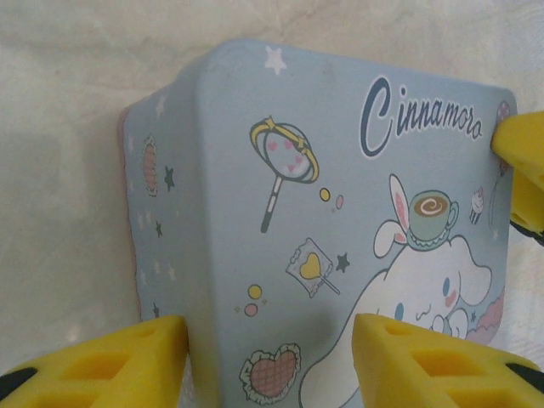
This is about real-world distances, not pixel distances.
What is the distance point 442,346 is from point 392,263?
4.0 cm

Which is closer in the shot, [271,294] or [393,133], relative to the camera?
[271,294]

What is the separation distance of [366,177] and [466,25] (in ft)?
0.892

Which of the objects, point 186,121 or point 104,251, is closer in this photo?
point 186,121

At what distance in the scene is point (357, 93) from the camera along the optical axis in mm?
92

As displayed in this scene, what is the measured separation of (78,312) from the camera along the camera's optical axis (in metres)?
0.124

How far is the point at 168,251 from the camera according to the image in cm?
9.2

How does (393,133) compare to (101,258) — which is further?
(101,258)

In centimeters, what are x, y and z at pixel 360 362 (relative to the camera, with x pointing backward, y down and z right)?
(-8.6, 4.1, 2.4)

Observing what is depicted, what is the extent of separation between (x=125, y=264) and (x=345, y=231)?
8.9cm

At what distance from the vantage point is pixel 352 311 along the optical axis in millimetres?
98

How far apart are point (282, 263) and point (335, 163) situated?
0.099 feet

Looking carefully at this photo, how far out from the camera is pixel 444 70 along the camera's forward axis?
0.265 meters

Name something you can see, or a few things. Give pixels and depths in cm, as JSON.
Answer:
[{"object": "tin", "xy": [340, 212], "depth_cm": 9.1}]

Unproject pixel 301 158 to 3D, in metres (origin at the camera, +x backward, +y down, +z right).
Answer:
(-0.081, -0.011, 0.008)

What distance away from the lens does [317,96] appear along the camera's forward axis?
83 millimetres

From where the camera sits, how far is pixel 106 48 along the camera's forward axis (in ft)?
0.396

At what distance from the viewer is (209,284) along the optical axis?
0.236 ft
